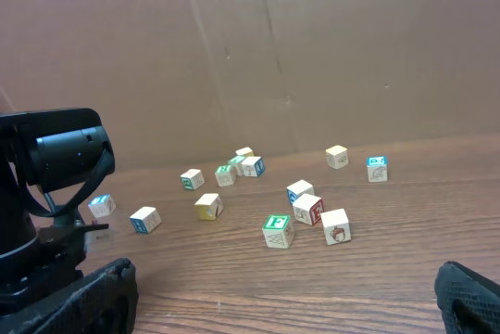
Input: What's the remaining forward stroke to the blue-faced cube at [375, 161]? [cm] Round it. Don't use digits.
Output: thirty-seven centimetres
Input: How far must I translate sideways so my jaws align with the blue-faced cube at [375, 161]? [cm] Round it. Don't use digits.
Output: thirteen centimetres to the right
